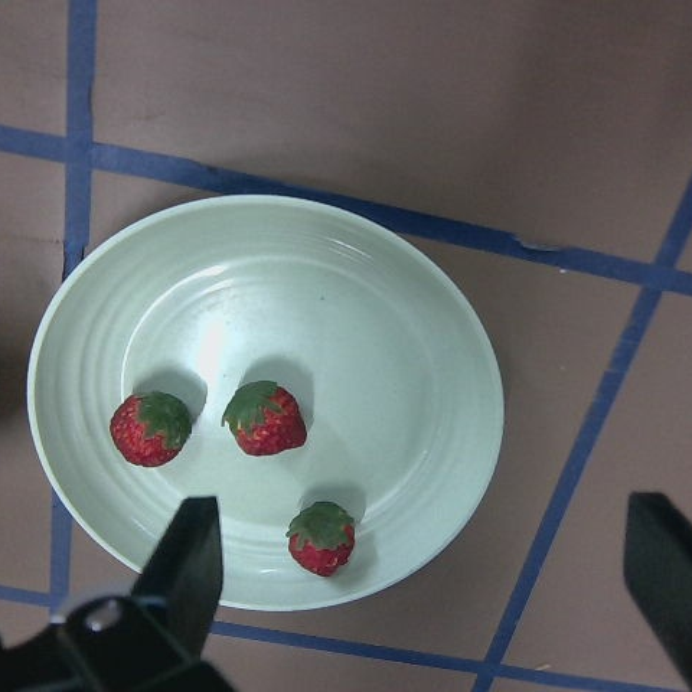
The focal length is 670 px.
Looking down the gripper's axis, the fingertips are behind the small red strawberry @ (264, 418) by 4.5in.
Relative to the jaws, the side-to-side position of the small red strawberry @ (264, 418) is 2.3in to the left.
